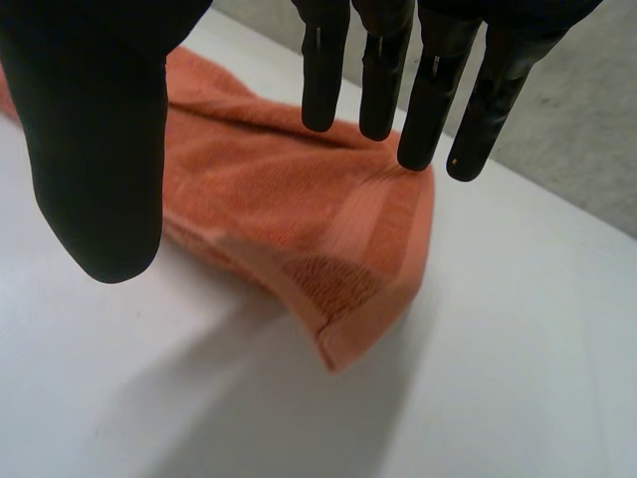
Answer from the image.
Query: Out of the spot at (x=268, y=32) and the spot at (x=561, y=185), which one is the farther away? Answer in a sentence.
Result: The more distant is the spot at (x=268, y=32).
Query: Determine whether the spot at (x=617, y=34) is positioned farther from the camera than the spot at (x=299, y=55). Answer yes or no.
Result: no
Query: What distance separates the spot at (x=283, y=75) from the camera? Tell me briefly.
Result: 0.577 m.
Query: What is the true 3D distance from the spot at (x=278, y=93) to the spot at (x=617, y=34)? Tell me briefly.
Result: Straight line: 0.448 m.
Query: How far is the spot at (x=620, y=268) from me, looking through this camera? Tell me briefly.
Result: Around 0.453 m.
